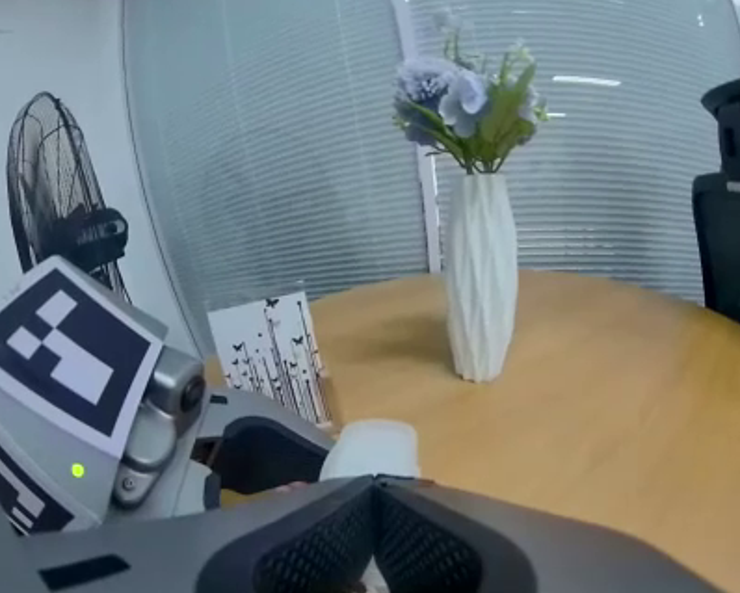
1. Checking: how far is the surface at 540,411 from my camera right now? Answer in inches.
9.0 inches
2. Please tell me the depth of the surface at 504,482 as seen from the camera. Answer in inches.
6.6 inches
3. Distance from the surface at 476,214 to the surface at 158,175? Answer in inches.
48.7 inches
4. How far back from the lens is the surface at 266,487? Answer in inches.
6.1 inches
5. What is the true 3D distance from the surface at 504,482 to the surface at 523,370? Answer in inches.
6.3 inches
